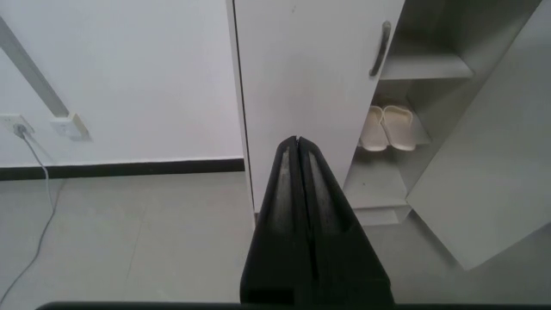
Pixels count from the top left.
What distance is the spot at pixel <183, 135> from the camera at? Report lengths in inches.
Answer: About 44 inches.
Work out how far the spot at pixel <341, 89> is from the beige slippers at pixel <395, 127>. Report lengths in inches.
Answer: It's about 16 inches.
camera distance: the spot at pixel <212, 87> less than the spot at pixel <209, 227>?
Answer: yes
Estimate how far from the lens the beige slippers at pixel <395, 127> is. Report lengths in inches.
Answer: 35 inches.
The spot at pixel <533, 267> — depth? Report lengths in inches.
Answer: I'd say 41 inches.
